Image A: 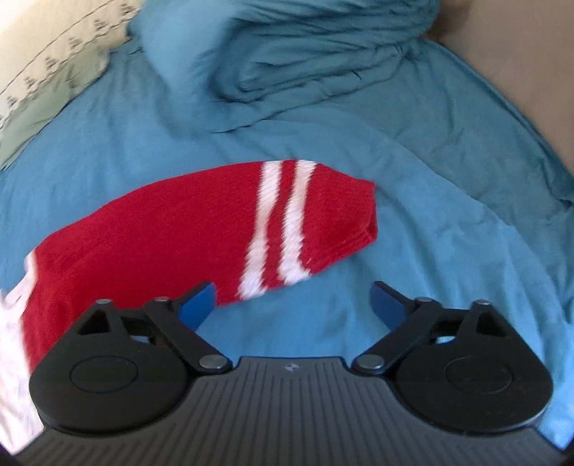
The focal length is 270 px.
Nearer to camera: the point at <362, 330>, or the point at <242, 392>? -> the point at <242, 392>
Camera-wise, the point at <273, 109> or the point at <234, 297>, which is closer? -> the point at <234, 297>
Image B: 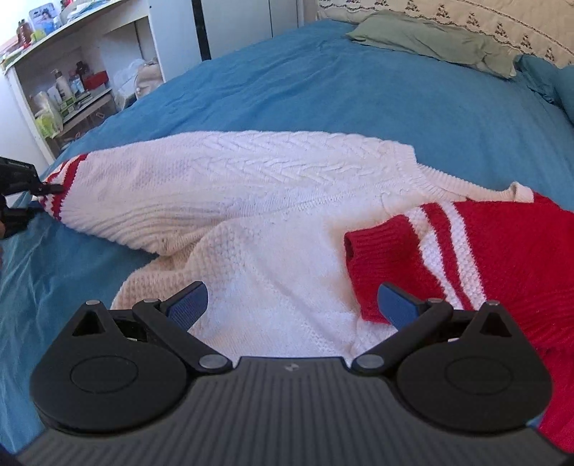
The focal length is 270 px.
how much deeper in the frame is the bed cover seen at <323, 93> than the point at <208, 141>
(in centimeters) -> 13.7 centimetres
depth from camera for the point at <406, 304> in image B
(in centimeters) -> 10.0 centimetres
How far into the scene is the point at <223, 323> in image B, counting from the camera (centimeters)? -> 19.9 centimetres
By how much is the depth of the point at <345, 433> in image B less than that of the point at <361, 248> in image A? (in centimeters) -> 17.9 centimetres
